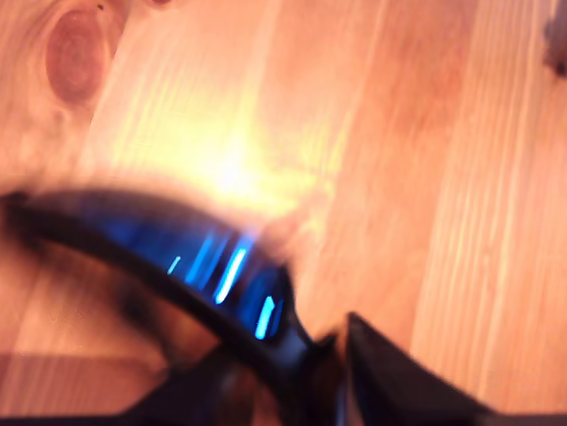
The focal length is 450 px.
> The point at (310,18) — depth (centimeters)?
~18.9 cm
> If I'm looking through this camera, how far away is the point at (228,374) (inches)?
~3.7 in
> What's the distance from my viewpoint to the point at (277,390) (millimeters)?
~164 mm
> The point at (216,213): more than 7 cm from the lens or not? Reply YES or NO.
YES
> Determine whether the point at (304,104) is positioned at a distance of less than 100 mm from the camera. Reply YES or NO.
NO
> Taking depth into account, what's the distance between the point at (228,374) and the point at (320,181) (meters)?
~0.101 m
